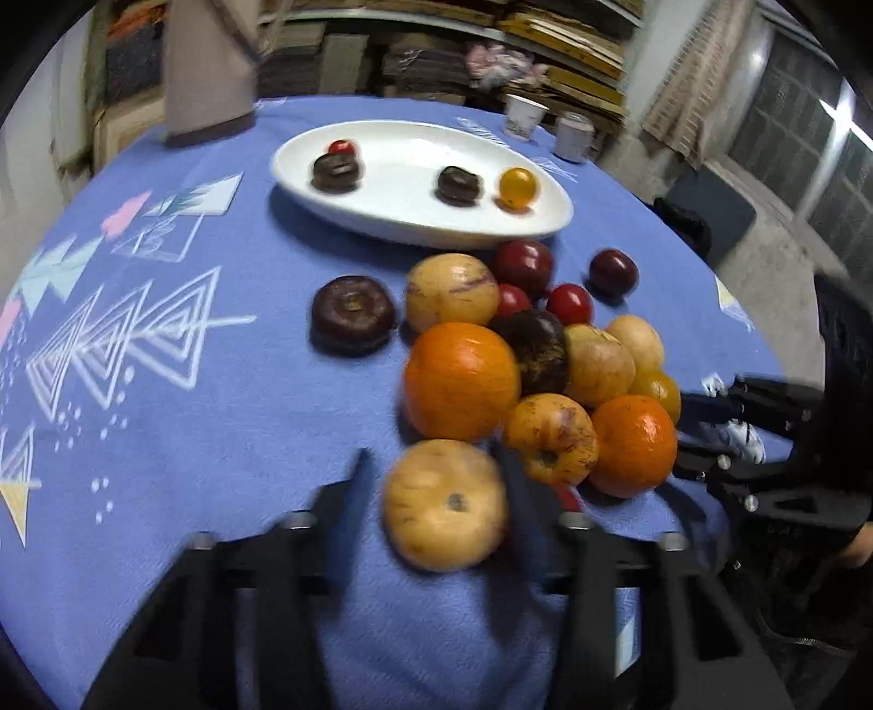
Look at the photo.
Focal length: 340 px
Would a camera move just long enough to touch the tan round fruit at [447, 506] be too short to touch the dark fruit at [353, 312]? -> yes
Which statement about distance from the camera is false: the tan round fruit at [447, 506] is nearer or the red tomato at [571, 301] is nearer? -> the red tomato is nearer
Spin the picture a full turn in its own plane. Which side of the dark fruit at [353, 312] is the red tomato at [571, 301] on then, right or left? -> right
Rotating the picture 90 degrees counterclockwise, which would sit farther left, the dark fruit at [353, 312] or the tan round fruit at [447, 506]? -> the dark fruit
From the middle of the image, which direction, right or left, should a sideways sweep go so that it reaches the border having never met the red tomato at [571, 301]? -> left
